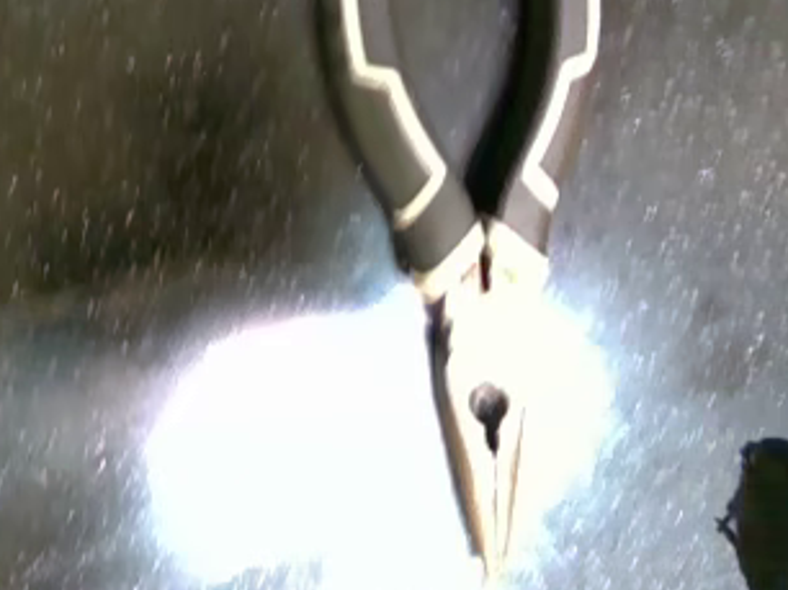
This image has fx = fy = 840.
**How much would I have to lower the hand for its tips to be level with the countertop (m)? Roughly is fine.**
0.08 m

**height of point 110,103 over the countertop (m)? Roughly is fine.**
0.00 m

